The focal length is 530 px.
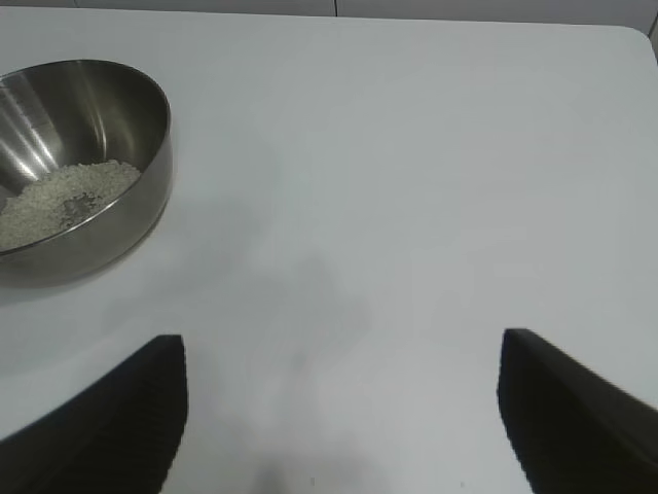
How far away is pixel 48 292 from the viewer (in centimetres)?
41.1

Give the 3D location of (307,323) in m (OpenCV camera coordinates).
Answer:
(-0.018, 0.064, 0.383)

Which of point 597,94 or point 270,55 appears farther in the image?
point 270,55

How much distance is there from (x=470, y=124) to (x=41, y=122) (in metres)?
0.409

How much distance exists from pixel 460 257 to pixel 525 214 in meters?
0.076

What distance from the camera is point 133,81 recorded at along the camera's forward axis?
477 millimetres

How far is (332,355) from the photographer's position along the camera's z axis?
0.366m

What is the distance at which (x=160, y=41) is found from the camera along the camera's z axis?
66.2 centimetres

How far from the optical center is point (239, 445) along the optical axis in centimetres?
32.8

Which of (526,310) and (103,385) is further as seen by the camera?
(526,310)

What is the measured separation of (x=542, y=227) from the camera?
17.20 inches

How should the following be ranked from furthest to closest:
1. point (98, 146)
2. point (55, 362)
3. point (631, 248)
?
point (98, 146) > point (631, 248) > point (55, 362)

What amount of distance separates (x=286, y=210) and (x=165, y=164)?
107mm

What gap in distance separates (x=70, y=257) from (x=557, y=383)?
35.6cm

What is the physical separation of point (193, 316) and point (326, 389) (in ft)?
0.378

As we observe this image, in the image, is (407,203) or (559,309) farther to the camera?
(407,203)

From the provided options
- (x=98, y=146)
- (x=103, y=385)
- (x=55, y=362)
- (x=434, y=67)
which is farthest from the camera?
(x=434, y=67)

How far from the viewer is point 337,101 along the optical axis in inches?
22.30

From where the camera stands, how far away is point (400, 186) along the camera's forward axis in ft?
1.559

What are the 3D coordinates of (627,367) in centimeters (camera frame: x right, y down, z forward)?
(19.6, 8.8, 35.3)

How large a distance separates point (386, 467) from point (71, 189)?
366mm

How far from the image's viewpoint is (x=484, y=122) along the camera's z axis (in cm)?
53.2

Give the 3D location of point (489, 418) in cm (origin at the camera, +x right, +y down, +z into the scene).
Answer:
(9.9, 11.5, 33.4)
